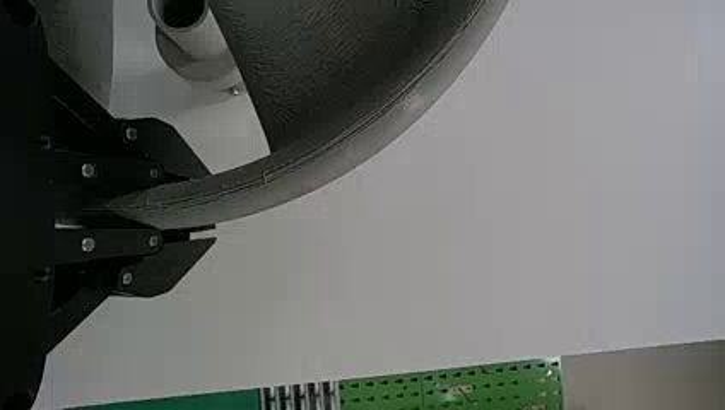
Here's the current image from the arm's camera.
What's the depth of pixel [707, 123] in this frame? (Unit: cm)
Approx. 36.9 cm

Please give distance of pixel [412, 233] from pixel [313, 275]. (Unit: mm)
Approx. 101 mm

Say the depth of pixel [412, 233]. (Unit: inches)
Approx. 13.7 in

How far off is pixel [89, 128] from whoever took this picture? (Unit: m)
Approx. 0.103 m

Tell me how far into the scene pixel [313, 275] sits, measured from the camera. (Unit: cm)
Approx. 34.2 cm

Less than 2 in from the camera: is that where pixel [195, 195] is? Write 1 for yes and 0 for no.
0

